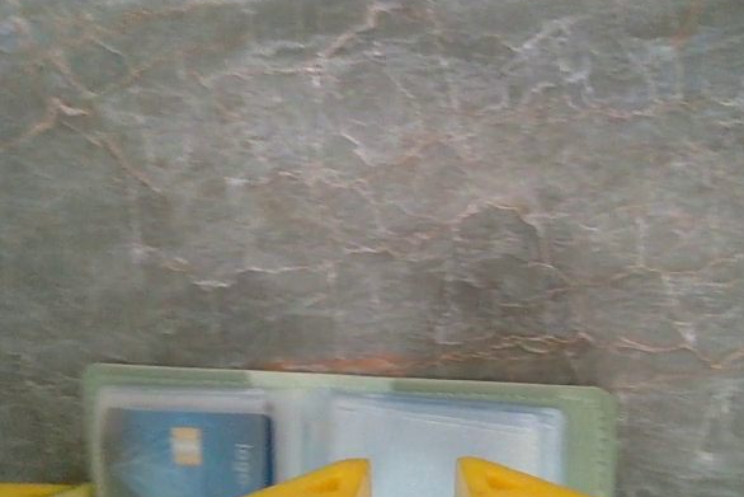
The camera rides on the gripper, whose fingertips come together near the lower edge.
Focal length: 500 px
Input: What lateral correction lines the TCP up with the blue credit card? Give it in millimeters.
Output: left by 70 mm
Input: Camera distance of the blue credit card? Give it in millimeters.
Output: 145 mm
